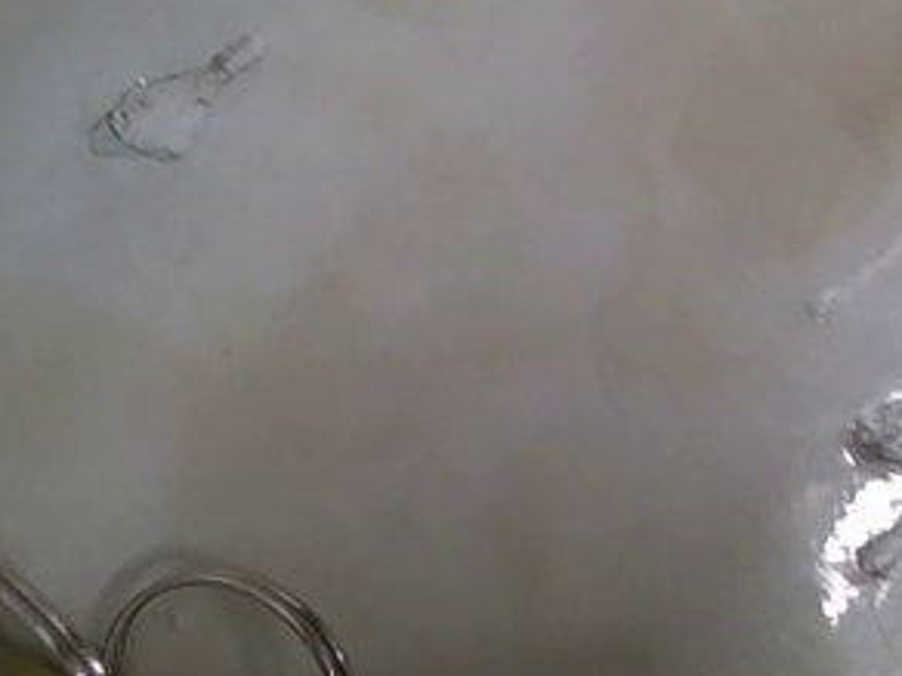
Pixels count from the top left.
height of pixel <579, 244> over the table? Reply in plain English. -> Its height is 0.0 inches.
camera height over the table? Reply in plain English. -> The camera is at 4.3 inches.
